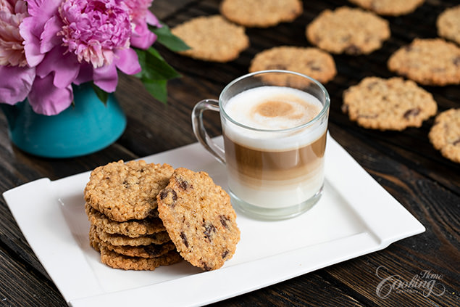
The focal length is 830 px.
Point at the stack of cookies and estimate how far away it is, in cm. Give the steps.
Position in the image: (159, 217)
Edge pixels: (86, 202), (238, 233)
Apparent span = √((238 - 86)² + (233 - 202)²) = 155 px
Real span ≈ 10.5 cm
Distance from the camera = focal length · real span / apparent span = 830 · 10.5 / 155 = 56.2 cm
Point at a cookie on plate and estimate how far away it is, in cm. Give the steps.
Position in the image: (198, 218)
Edge pixels: (176, 169), (221, 265)
Apparent span = √((221 - 176)² + (265 - 169)²) = 106 px
Real span ≈ 7.2 cm
Distance from the camera = focal length · real span / apparent span = 830 · 7.2 / 106 = 56.4 cm
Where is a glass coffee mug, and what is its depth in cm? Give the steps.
Position in the image: (270, 141)
Edge pixels: (261, 72), (280, 218)
Apparent span = √((280 - 261)² + (218 - 72)²) = 147 px
Real span ≈ 10.6 cm
Distance from the camera = focal length · real span / apparent span = 830 · 10.6 / 147 = 59.9 cm
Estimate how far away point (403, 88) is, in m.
0.759
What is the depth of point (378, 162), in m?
0.688
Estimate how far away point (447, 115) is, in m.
0.720
